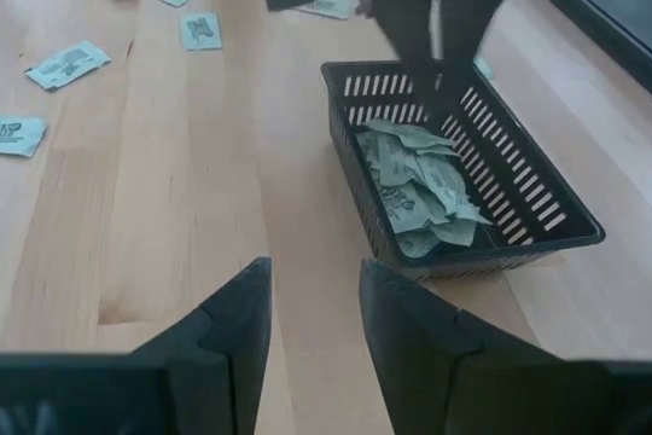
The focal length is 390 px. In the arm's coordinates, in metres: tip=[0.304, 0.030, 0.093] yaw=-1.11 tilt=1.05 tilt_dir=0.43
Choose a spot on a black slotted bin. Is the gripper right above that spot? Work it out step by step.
Black slotted bin: at (519, 191)
Spot straight below the gripper: (290, 390)
Offset right in the image ~ 0.138 m
Offset up in the image ~ 0.107 m
Image right, in the arm's axes = (cos(yaw), sin(yaw)) = (cos(-1.11), sin(-1.11)) = (0.445, -0.896)
Image up, in the arm's axes = (-sin(yaw), cos(yaw)) = (0.896, 0.445)
Move = offset right * image right + offset up * image up = 0.138 * (0.445, -0.896) + 0.107 * (0.896, 0.445) = (0.157, -0.076) m
Target = tip + move = (0.304, 0.030) + (0.157, -0.076) = (0.461, -0.046) m
Length of the move = sqrt(0.157**2 + (-0.076)**2) = 0.174 m
Lined up (within 0.02 m)? 0.174 >= 0.02, so no
